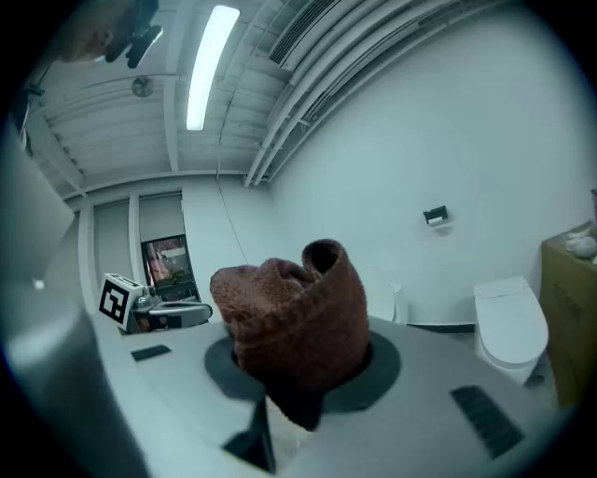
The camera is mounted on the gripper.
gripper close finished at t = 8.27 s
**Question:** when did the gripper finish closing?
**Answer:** The gripper finished closing at 8.27 s.

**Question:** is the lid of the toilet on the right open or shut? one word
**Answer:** shut

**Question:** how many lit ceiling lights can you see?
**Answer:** one

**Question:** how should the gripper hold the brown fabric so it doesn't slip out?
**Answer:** firm pinch on a thick fold

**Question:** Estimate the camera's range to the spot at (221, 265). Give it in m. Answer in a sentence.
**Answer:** The distance between the camera and the spot at (221, 265) comes out to 1.92 m.

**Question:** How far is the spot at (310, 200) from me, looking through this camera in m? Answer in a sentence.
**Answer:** The spot at (310, 200) sits 1.90 m from the camera.

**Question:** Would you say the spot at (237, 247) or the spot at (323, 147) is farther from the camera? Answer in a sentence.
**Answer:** Out of the spot at (237, 247) and the spot at (323, 147), the one further from the camera is the spot at (237, 247).

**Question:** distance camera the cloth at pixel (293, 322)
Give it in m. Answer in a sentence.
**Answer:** The z-distance from the camera to the cloth at pixel (293, 322) is 0.05 m.

